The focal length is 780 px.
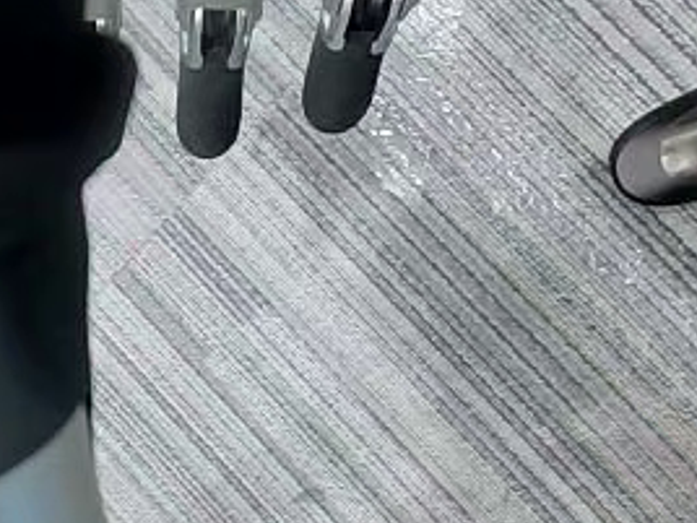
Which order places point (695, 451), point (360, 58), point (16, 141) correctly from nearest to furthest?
point (16, 141) < point (360, 58) < point (695, 451)

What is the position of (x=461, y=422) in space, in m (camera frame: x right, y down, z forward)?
(0.083, 0.125, 0.640)

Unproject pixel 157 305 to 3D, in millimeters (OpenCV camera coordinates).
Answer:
(-160, 38, 651)

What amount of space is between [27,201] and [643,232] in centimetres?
59.0

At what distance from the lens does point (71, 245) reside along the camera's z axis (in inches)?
2.49

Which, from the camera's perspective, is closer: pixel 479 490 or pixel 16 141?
pixel 16 141

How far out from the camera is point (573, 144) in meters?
0.601

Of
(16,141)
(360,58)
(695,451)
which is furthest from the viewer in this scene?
(695,451)

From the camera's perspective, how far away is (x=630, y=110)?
59.6 centimetres

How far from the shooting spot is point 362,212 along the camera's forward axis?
0.624 metres

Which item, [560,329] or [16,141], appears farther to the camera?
[560,329]

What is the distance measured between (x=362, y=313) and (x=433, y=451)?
12.0 centimetres

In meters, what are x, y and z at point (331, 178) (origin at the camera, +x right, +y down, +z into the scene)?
(-0.014, -0.064, 0.623)

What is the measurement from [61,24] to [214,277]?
0.595 metres

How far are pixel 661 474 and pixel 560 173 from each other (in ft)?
0.745

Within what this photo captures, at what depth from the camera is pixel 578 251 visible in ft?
2.001

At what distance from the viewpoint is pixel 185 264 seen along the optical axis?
643mm

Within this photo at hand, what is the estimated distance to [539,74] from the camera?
0.597 metres

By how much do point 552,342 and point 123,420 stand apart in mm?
353

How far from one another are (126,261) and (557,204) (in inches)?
13.20

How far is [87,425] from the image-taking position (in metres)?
0.072

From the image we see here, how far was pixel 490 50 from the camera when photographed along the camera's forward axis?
59.8cm

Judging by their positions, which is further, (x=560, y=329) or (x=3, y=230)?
(x=560, y=329)
